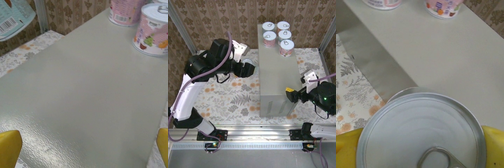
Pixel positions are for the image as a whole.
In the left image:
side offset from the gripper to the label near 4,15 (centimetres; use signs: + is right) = -11.1
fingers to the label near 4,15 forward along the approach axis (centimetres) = 13.3
